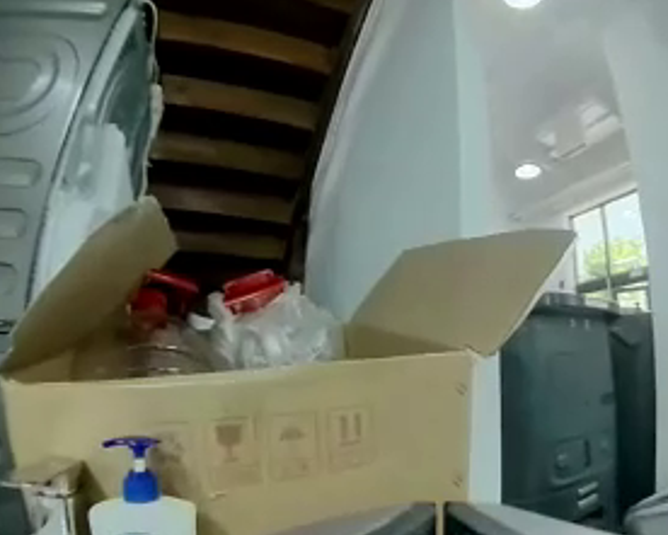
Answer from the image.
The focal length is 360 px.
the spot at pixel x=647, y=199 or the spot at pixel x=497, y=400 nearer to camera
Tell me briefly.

The spot at pixel x=497, y=400 is nearer.

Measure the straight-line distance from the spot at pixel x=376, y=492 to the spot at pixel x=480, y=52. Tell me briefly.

Estimated: 111.1cm.

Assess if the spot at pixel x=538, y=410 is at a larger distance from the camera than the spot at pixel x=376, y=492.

yes

